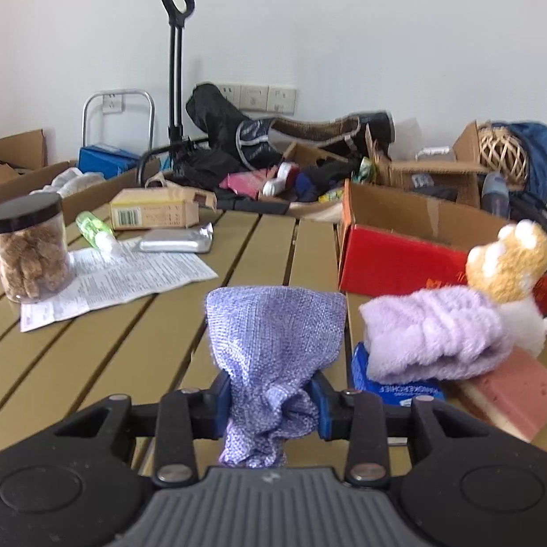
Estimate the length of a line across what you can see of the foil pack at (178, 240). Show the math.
Physical span ≈ 9.6 cm
Edges: (137, 246), (212, 237)
Apparent span = √((212 - 137)² + (246 - 237)²) = 76 px
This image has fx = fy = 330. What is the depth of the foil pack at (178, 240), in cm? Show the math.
Distance from the camera = focal length × physical span / apparent span = 330 × 9.6 / 76 = 41.7 cm
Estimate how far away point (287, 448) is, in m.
0.179
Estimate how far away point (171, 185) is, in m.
0.621
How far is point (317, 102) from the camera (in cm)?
89.6
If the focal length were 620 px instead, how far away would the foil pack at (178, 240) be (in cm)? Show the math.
Distance from the camera = focal length × physical span / apparent span = 620 × 9.6 / 76 = 78.3 cm
